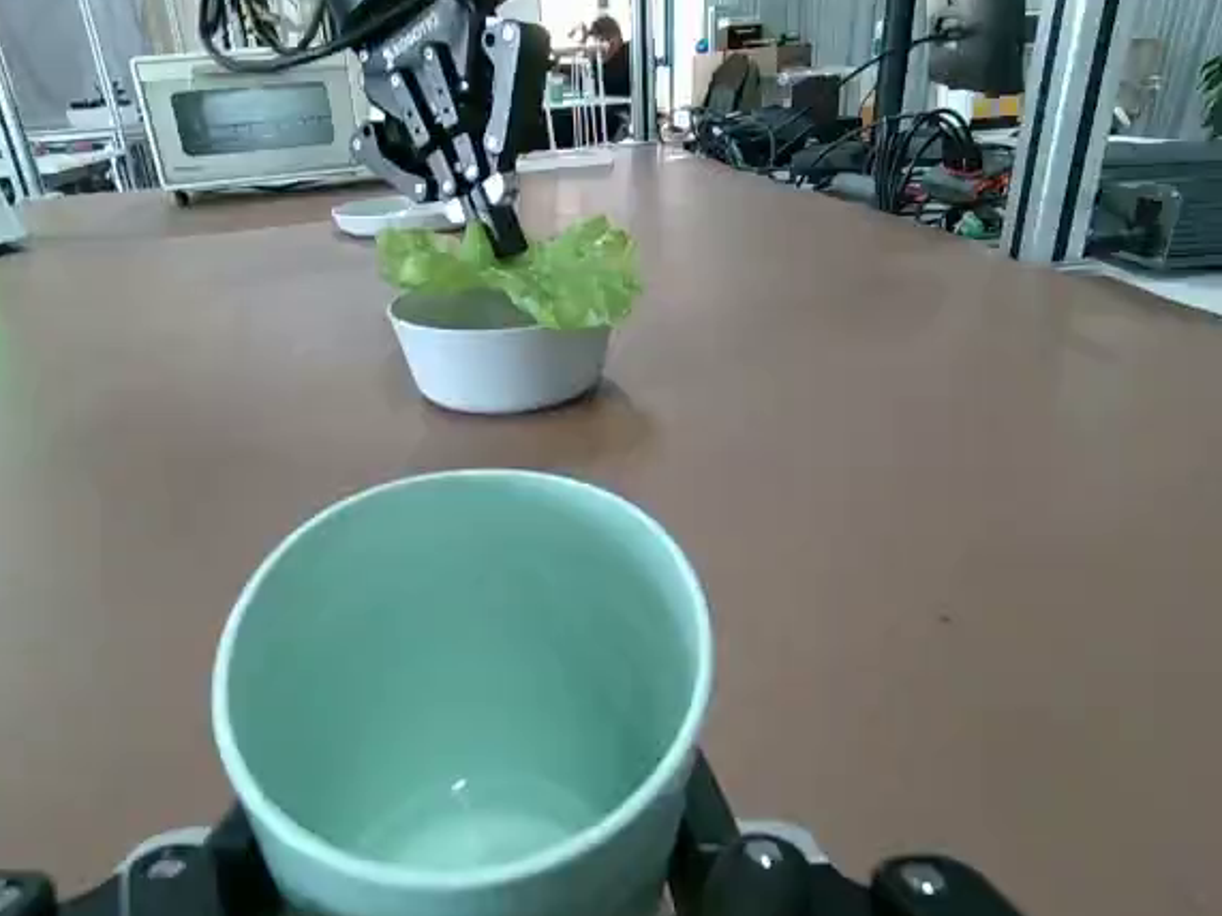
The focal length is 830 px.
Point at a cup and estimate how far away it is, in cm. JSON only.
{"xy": [463, 670], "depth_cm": 16.0}
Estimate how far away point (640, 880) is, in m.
0.106
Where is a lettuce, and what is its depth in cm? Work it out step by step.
Position in the image: (576, 279)
Endpoints: (387, 279), (639, 270)
Span in the image = sqrt((639 - 387)**2 + (279 - 270)**2) = 252 px
Physical span ~ 12.3 cm
Distance = focal length * physical span / span in the image = 830 * 12.3 / 252 = 40.5 cm
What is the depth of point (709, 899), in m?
0.094
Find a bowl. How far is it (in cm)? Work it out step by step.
Position in the image: (478, 358)
Endpoints: (403, 353), (604, 353)
Span in the image = 604 - 403 = 201 px
Physical span ~ 9.8 cm
Distance = focal length * physical span / span in the image = 830 * 9.8 / 201 = 40.5 cm
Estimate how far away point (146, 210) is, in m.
1.190
